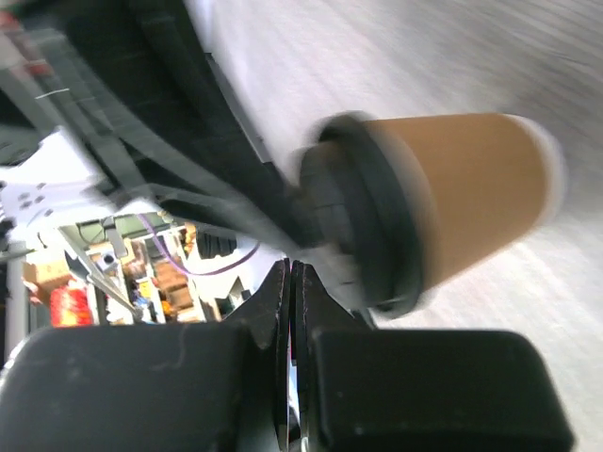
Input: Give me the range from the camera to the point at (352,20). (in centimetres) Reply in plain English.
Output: The point at (352,20) lies at roughly 27.0 centimetres from the camera.
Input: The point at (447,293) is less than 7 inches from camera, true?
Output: no
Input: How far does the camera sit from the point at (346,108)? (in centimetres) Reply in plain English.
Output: The point at (346,108) is at a depth of 31.2 centimetres.
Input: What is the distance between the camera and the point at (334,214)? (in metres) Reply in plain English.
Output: The point at (334,214) is at a depth of 0.135 metres.
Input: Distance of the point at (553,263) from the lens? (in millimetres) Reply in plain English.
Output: The point at (553,263) has a depth from the camera of 178 millimetres.
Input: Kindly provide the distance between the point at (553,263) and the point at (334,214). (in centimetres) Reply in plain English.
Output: From the point at (553,263) to the point at (334,214) it is 12.1 centimetres.
